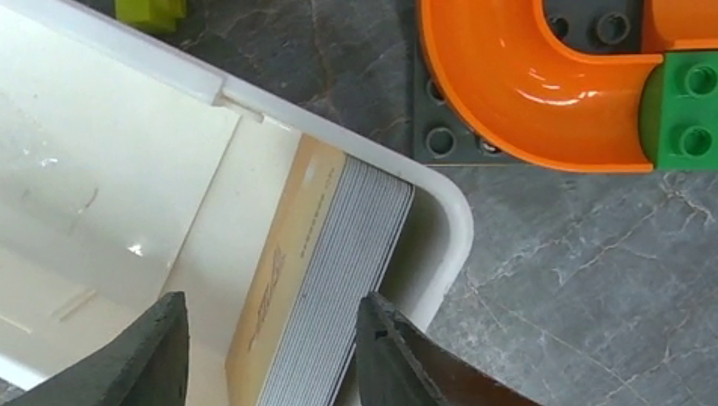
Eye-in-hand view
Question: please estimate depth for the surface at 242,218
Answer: 214 mm

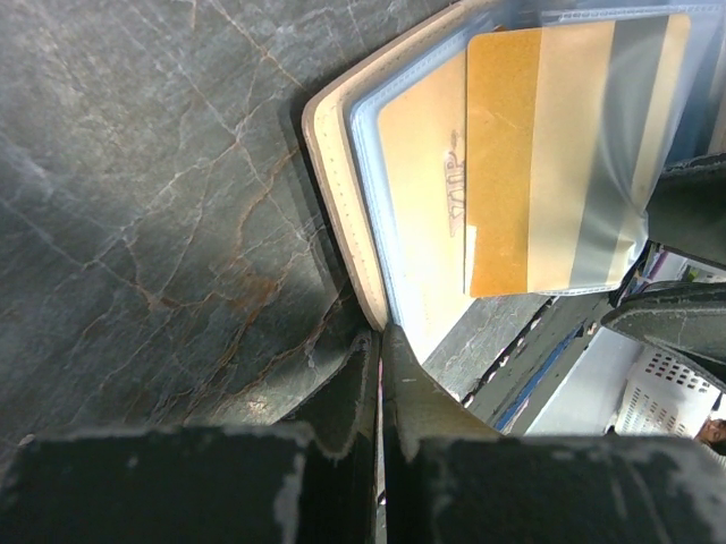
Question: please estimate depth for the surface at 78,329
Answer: 86 mm

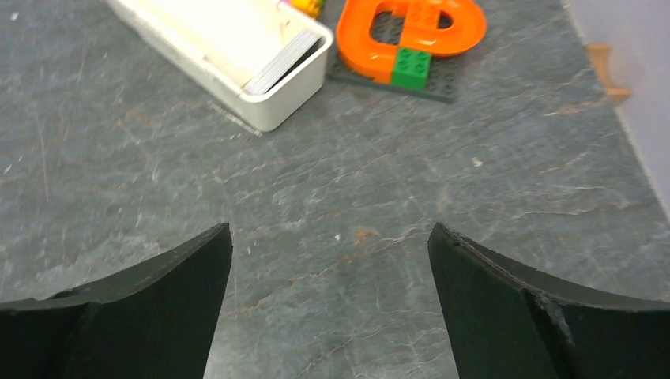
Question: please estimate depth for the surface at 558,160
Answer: 310 mm

